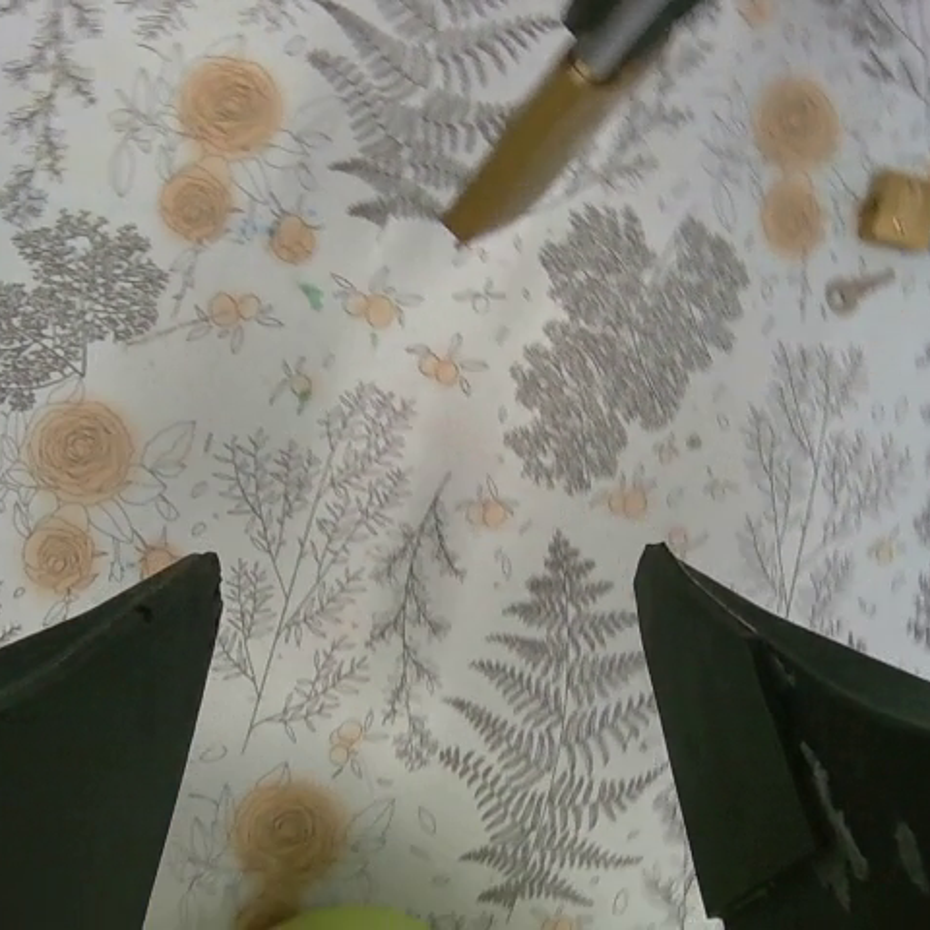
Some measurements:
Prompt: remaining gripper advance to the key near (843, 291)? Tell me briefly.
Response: Something like 19 centimeters.

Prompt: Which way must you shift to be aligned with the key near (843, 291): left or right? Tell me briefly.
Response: Right, that's it.

